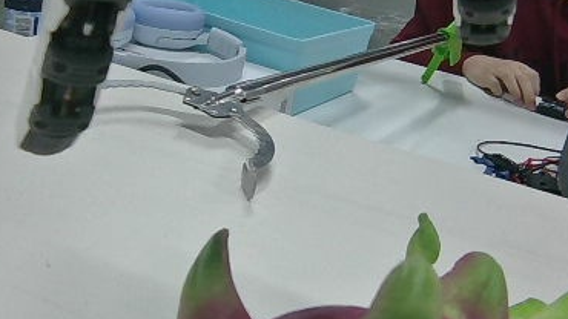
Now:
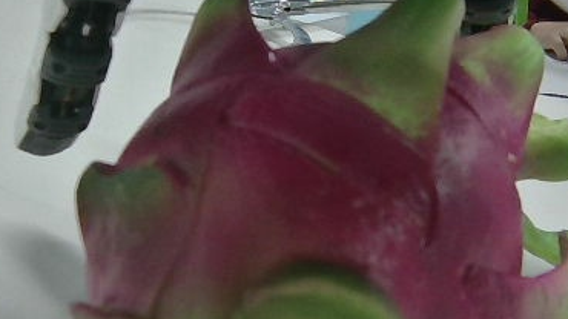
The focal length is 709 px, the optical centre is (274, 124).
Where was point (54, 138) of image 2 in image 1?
on the gripper
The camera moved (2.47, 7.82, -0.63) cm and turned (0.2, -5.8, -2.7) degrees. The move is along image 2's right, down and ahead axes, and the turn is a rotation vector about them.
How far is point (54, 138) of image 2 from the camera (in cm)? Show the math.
Match in image 1: it moves with the camera, so can't triangulate
Depth ≈ 16.5 cm
